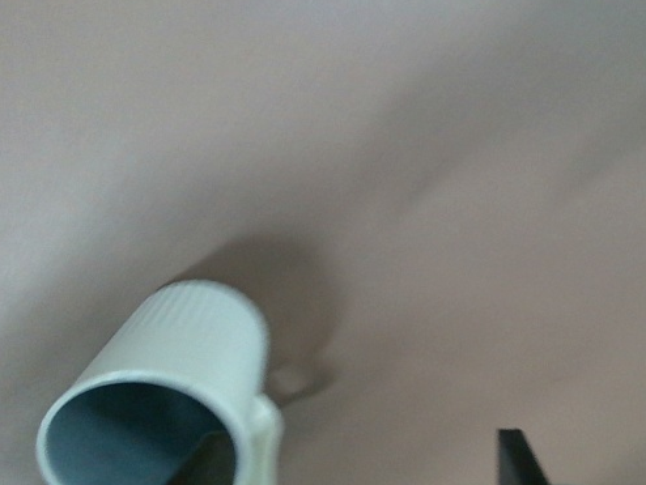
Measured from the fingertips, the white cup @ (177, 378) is eight centimetres away.
